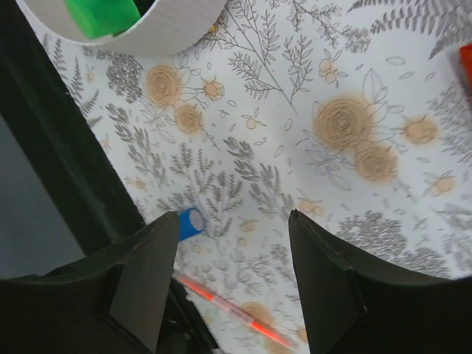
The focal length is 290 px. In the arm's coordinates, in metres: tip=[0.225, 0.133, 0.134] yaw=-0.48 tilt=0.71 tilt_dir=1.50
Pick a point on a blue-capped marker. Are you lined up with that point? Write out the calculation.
Blue-capped marker: pixel (192, 221)
Spot straight below the gripper: (278, 171)
Error right in the picture ≈ -0.080 m
Error up in the picture ≈ -0.052 m
Picture right, in the arm's axes = (cos(yaw), sin(yaw)) = (cos(-0.48), sin(-0.48)) = (0.887, -0.462)
Picture up, in the arm's axes = (-sin(yaw), cos(yaw)) = (0.462, 0.887)
Move = error right × picture right + error up × picture up = -0.080 × (0.887, -0.462) + (-0.052) × (0.462, 0.887) = (-0.095, -0.009) m
Goal = tip + move = (0.225, 0.133) + (-0.095, -0.009) = (0.130, 0.124) m
Distance to move = √((-0.095)² + (-0.009)²) = 0.095 m
Lined up (within 0.02 m)? 0.095 ≥ 0.02, so no
